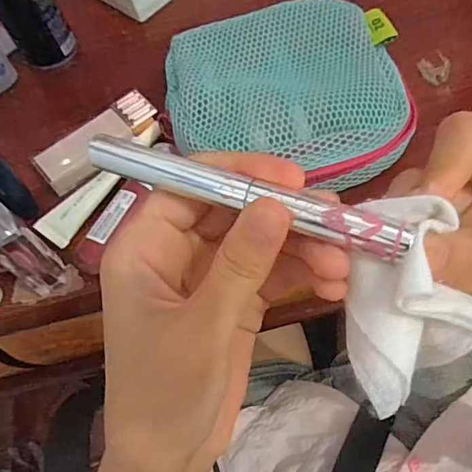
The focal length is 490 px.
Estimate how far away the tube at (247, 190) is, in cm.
15.7
